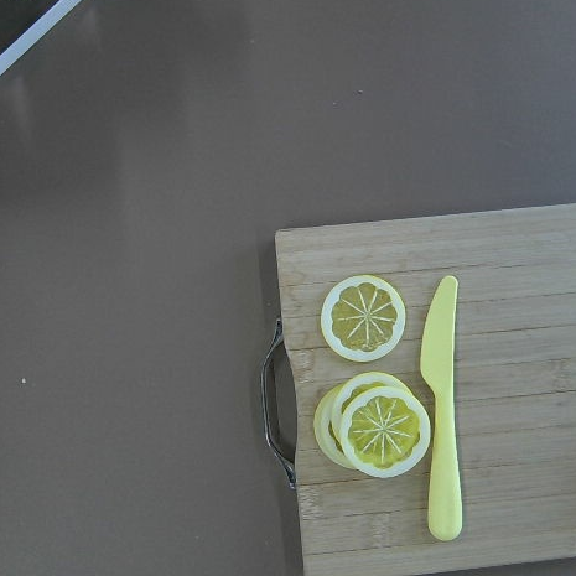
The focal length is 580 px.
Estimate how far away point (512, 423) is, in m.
0.391
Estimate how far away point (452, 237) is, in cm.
40.7
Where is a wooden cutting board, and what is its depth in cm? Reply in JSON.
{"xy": [559, 346], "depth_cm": 39.8}
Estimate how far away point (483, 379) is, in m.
0.394
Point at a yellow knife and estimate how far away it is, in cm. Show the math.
Location: (439, 328)
Edge pixels: (438, 288), (442, 539)
Apparent span = √((442 - 438)² + (539 - 288)²) = 251 px
True span ≈ 16.5 cm
Depth = focal length · true span / apparent span = 580 · 16.5 / 251 = 38.1 cm
